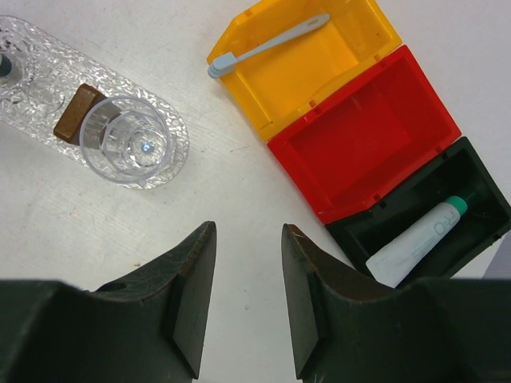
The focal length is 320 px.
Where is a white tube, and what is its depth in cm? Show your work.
Location: (396, 259)
Endpoints: (408, 228), (430, 250)
Apparent span = sqrt((430 - 408)^2 + (250 - 228)^2) = 31 px
Real span: about 3.8 cm
Distance = focal length * real span / apparent span = 320 * 3.8 / 31 = 39.2 cm
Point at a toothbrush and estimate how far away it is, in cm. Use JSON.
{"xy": [222, 65], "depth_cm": 32.7}
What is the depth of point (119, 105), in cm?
30.5
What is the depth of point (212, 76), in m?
0.34
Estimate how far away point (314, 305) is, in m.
0.07
